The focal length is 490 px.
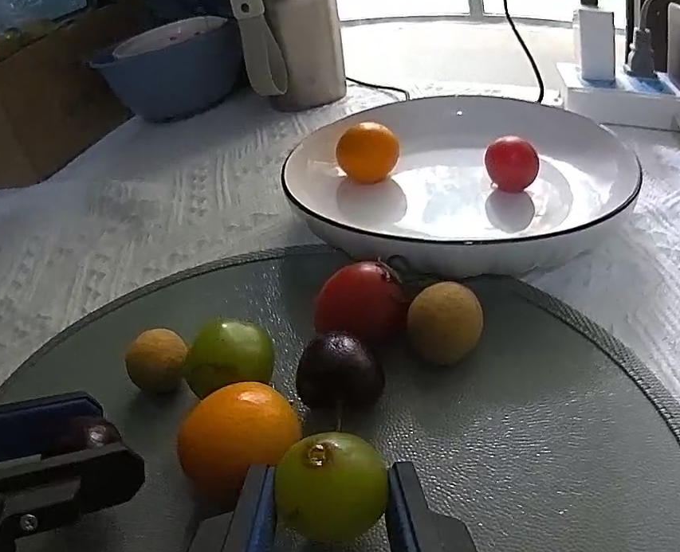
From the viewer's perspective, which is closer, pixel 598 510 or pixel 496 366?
pixel 598 510

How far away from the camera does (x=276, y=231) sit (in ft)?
0.853

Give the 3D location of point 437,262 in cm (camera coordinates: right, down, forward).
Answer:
(3.5, -0.5, 17.6)

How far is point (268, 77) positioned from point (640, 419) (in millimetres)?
354

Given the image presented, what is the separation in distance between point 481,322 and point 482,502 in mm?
59

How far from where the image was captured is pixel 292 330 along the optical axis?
194mm

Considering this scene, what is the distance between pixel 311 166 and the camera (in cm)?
26.0

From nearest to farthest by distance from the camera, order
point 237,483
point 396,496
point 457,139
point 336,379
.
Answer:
point 396,496, point 237,483, point 336,379, point 457,139

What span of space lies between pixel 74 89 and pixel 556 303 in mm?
476

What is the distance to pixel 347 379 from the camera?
0.145 metres

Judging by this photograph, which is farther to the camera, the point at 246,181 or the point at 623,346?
the point at 246,181

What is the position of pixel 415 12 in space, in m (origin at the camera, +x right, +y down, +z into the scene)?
(0.302, -1.069, 1.755)

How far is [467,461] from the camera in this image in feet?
0.444

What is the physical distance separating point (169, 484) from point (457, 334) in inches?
4.25

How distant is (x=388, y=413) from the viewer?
0.154 meters

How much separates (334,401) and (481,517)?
5.7cm

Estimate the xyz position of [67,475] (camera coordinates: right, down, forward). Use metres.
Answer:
(-0.072, 0.051, 0.107)

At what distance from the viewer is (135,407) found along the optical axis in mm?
176

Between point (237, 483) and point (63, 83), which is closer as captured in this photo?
point (237, 483)

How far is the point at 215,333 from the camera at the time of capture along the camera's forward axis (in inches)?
6.19

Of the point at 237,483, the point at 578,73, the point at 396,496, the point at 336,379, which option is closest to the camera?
the point at 396,496

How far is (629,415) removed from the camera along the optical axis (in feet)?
0.442

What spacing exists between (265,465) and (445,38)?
1906mm
